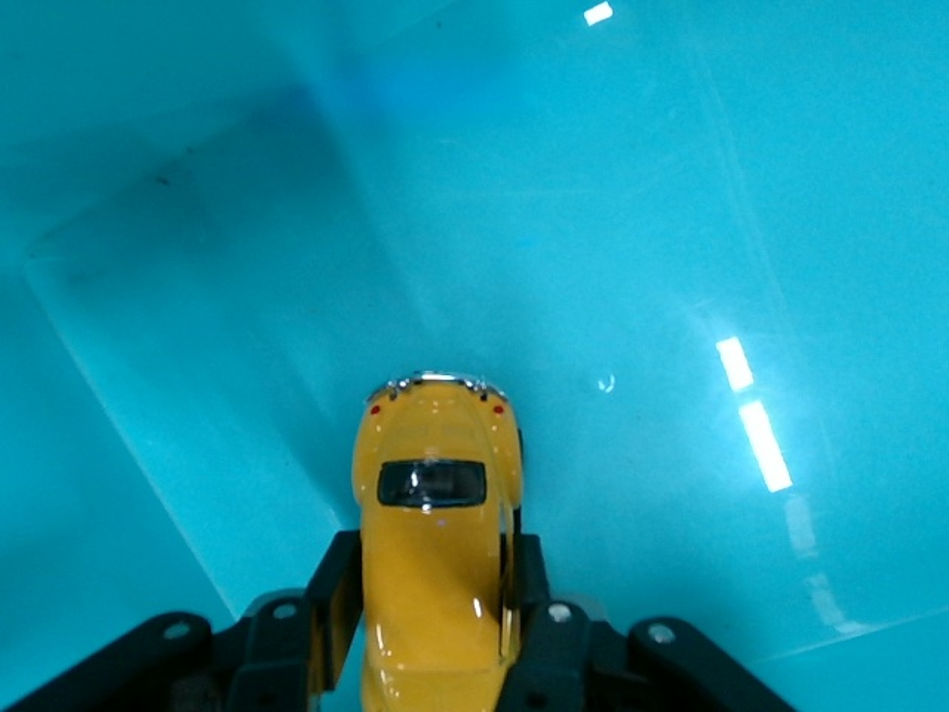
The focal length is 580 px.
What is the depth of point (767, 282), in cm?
15.7
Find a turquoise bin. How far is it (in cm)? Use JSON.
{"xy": [654, 215], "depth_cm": 15.6}
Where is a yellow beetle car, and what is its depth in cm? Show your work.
Position in the image: (436, 459)
Opposite edges: (362, 542), (512, 542)
Size in the image = 512 - 362 = 150 px
True size ≈ 3.9 cm
Distance from the camera = focal length · true size / size in the image = 580 · 3.9 / 150 = 15.1 cm
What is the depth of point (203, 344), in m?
0.18
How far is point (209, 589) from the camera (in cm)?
20.0
